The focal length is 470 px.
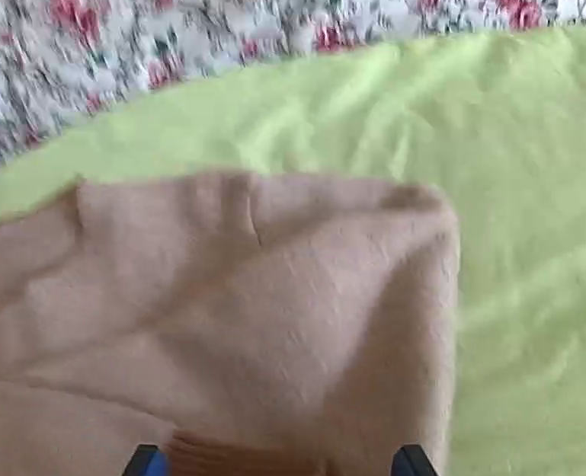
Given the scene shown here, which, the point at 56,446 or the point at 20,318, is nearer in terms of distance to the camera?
the point at 56,446

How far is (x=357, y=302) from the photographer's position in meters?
0.176

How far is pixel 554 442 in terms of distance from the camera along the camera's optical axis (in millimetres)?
129

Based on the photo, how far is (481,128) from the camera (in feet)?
0.778

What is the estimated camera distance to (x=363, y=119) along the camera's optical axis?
0.274 meters

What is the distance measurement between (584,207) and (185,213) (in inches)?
7.72

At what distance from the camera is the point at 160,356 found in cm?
20.6

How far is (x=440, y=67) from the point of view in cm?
29.0

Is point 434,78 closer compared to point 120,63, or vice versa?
point 434,78

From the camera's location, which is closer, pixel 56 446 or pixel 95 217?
pixel 56 446

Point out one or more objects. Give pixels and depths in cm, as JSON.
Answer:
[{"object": "sweater", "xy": [206, 320], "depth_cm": 19.7}]

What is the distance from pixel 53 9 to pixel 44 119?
11.1 centimetres

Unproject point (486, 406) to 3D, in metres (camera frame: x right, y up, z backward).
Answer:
(0.070, -0.057, -0.149)

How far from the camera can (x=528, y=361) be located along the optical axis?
0.153m

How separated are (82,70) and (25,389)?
26.9cm

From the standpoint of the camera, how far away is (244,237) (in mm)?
221

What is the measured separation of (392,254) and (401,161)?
0.074 meters

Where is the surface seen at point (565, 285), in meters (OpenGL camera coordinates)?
(0.110, -0.014, -0.166)
